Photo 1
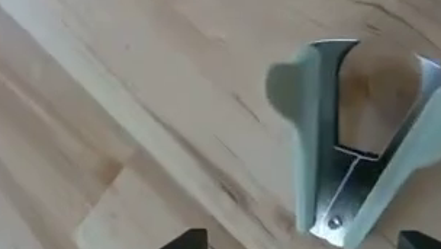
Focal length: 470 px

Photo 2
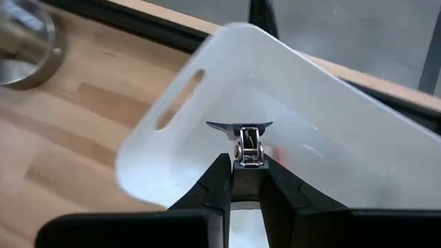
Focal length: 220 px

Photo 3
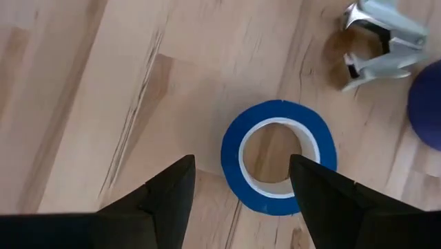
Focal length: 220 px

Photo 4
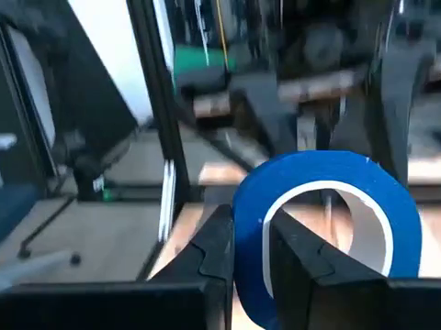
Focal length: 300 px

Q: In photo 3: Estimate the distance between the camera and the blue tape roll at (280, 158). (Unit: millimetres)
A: 135 mm
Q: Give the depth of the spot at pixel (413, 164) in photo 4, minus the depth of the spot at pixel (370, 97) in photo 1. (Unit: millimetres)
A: 540 mm
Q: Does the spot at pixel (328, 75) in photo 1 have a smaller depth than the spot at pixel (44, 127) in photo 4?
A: yes
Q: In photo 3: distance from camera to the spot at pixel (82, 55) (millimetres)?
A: 140 mm
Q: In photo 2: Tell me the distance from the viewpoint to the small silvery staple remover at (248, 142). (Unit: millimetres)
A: 93 mm
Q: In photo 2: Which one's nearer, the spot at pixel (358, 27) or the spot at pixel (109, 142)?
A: the spot at pixel (109, 142)
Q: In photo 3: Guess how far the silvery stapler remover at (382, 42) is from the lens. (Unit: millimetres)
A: 130 mm
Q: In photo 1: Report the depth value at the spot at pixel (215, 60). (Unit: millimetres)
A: 167 mm
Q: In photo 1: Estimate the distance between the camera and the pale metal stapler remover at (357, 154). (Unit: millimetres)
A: 125 mm
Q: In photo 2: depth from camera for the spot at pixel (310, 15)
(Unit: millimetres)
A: 1191 mm
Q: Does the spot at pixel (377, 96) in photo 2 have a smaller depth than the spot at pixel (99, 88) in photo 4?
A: yes
